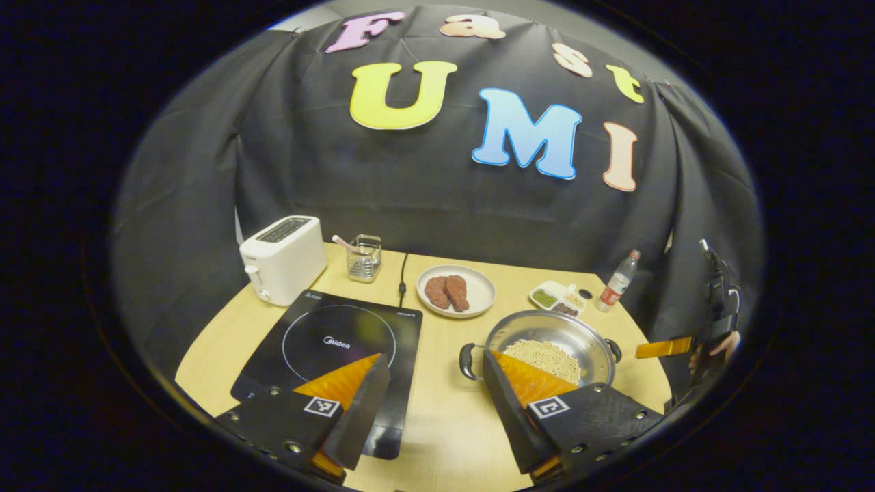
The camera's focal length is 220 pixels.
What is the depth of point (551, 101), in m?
0.50
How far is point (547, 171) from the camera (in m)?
0.63
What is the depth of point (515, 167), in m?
0.64
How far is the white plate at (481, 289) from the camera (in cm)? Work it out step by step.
Real size: about 21.7 cm
Edge pixels: (417, 278), (491, 303)
Size in pixels = sqrt((491 - 417)^2 + (303 - 278)^2) = 78 px
Depth = focal length * real size / size in pixels = 220 * 21.7 / 78 = 61.2 cm
